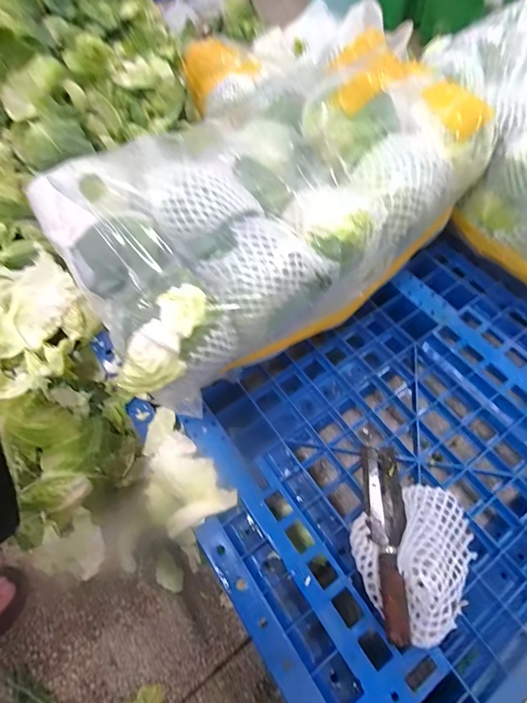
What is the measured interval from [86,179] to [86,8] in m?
1.65

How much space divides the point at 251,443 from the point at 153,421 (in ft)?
0.55

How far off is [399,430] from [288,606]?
0.32 meters

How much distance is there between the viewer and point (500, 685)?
0.44 meters

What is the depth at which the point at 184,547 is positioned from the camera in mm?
649

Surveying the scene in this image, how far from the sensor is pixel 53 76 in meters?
1.03

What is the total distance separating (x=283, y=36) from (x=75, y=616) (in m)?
1.69

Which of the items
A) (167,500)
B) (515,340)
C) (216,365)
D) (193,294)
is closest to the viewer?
(193,294)

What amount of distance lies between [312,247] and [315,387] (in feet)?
0.84

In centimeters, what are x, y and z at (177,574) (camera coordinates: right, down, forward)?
(-14.9, 38.8, 63.1)

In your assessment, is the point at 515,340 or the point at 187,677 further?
the point at 515,340

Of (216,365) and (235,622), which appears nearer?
(216,365)

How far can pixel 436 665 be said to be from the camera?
441 mm

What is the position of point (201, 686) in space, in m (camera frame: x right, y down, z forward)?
(-0.095, 0.514, 0.556)

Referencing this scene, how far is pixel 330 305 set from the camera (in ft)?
1.87

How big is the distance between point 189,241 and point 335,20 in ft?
4.26

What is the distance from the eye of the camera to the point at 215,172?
523 millimetres

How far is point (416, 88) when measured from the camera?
0.58m

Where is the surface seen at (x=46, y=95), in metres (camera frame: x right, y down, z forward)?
(-0.617, -0.728, 1.029)

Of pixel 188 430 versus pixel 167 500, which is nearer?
pixel 167 500

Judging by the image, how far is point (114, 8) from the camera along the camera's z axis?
1.68 meters

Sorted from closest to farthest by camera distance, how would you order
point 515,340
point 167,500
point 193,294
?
point 193,294 < point 167,500 < point 515,340

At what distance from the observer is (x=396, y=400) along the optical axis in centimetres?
64.0
